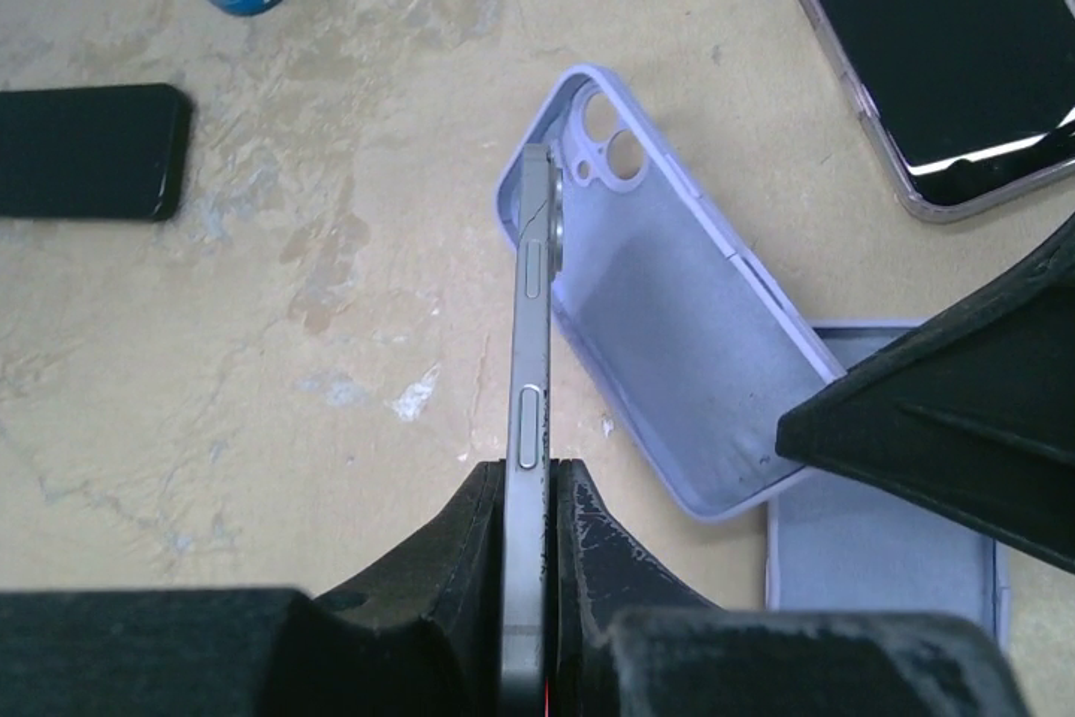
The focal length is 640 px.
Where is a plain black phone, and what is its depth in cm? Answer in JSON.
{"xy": [78, 148], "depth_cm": 33.1}
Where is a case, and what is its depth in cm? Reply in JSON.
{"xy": [672, 306], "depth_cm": 21.4}
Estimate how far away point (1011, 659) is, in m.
0.216
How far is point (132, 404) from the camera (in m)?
0.320
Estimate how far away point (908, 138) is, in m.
0.227
